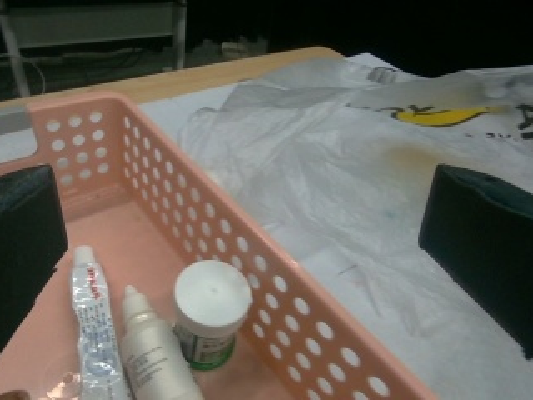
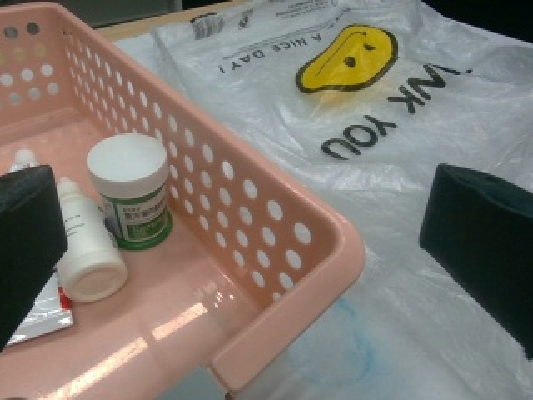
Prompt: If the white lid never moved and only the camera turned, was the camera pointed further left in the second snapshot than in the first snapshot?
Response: No

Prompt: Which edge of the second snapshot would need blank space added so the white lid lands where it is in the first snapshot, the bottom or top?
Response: Top

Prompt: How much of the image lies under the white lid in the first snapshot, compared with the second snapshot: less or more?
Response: Less

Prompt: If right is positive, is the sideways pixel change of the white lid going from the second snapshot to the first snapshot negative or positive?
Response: Positive

